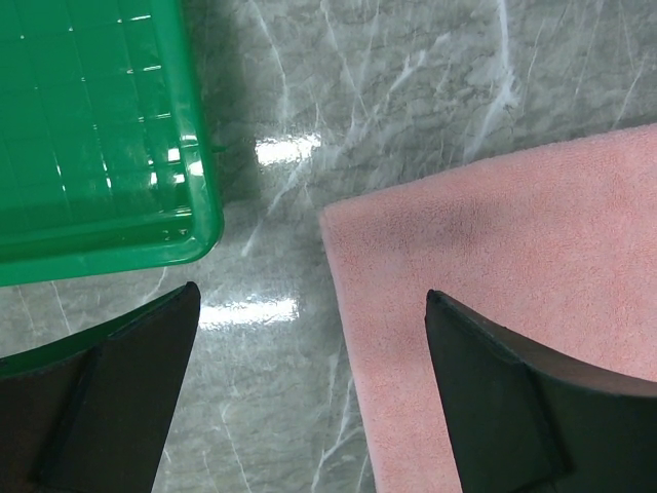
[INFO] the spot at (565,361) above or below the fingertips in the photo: below
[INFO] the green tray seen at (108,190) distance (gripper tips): 6.2 inches
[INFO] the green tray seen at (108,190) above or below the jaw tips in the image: above
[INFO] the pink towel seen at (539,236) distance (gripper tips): 6.3 inches
